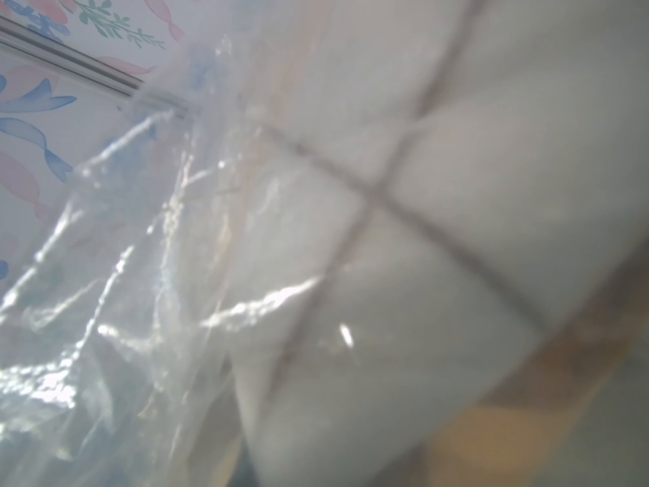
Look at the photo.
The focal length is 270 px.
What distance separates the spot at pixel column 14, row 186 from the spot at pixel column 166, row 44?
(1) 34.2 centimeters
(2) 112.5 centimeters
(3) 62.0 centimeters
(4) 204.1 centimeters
1
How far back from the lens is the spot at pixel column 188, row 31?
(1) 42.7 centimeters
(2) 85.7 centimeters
1
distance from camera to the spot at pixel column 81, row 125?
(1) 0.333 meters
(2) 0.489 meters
2
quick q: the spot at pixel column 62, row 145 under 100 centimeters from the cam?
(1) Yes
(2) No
1
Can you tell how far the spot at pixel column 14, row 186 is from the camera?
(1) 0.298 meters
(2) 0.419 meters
2
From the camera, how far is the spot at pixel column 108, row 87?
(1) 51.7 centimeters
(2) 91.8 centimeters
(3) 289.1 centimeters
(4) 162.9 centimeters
1
